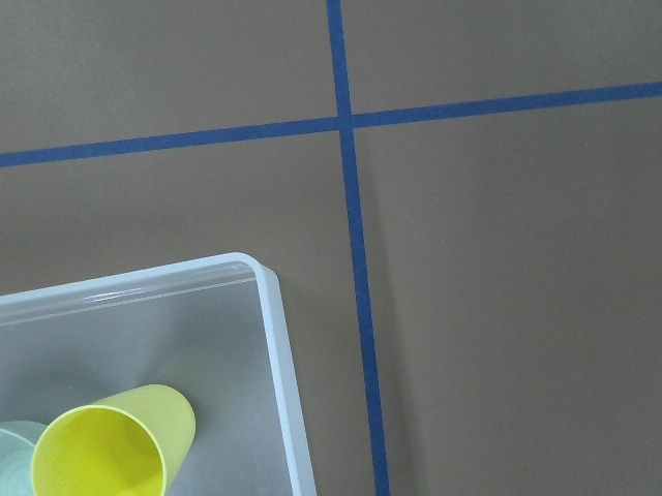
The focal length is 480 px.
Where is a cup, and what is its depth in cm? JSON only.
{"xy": [109, 445], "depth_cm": 30.6}
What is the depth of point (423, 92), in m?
0.337
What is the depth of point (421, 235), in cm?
33.6
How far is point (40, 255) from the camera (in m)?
0.342
